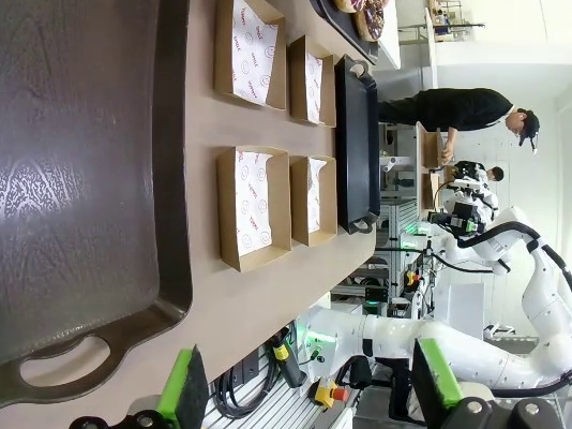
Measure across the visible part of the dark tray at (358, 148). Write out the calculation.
Physical span ≈ 41.8 cm
Edges: (354, 61), (360, 231)
Apparent span = √((360 − 354)² + (231 − 61)²) = 170 px
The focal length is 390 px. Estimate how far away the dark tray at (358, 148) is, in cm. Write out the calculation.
Depth = focal length × physical span ÷ apparent span = 390 × 41.8 ÷ 170 = 95.9 cm
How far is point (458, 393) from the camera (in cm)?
10.1
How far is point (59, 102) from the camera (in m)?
0.231
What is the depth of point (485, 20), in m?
3.216
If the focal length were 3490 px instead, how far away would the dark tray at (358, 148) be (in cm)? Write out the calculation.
Depth = focal length × physical span ÷ apparent span = 3490 × 41.8 ÷ 170 = 858.1 cm
